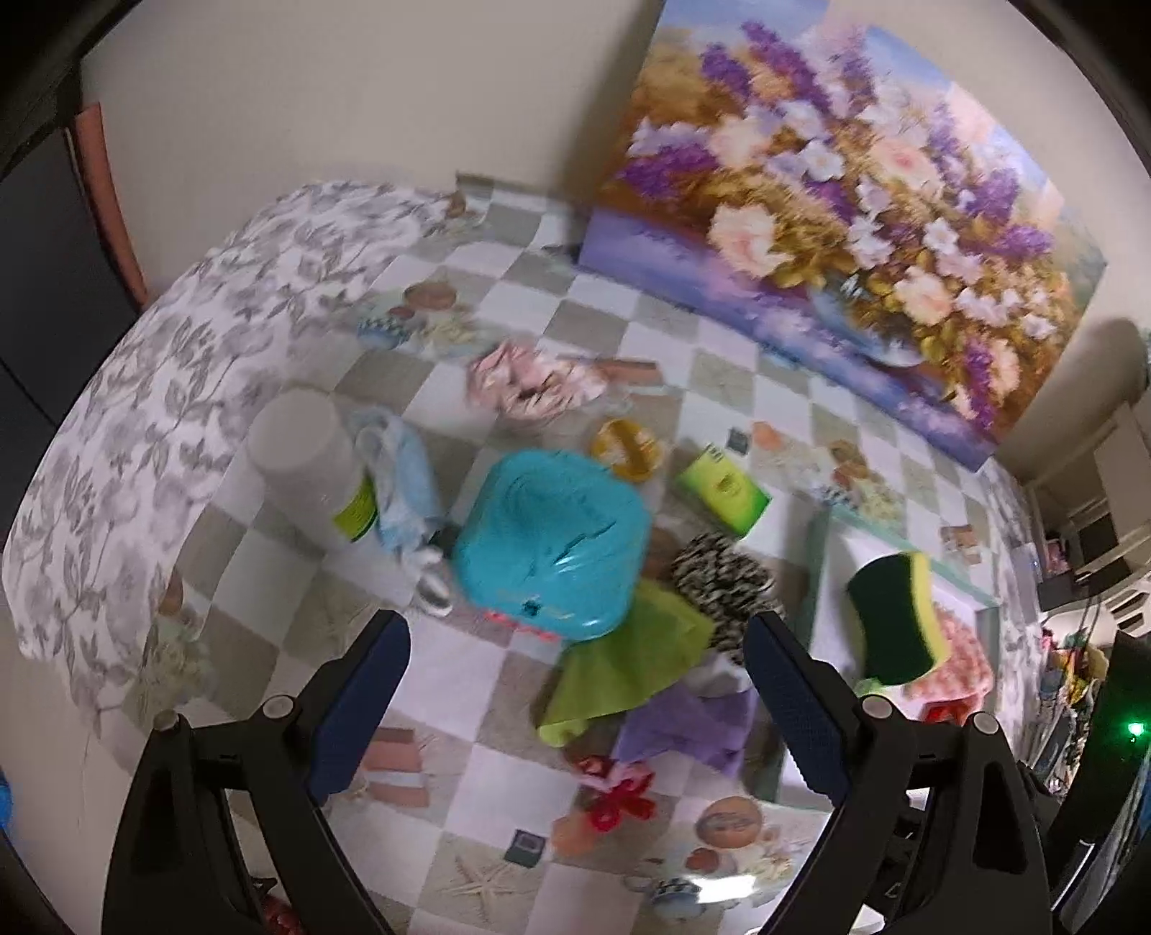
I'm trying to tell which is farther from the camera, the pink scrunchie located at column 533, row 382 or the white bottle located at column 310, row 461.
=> The pink scrunchie.
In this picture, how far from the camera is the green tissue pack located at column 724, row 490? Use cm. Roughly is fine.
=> Approx. 30 cm.
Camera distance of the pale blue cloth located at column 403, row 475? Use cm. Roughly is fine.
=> Approx. 24 cm.
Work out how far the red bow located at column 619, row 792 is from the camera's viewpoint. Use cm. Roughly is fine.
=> Approx. 21 cm.
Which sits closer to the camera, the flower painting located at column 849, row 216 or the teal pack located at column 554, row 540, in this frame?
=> The teal pack.
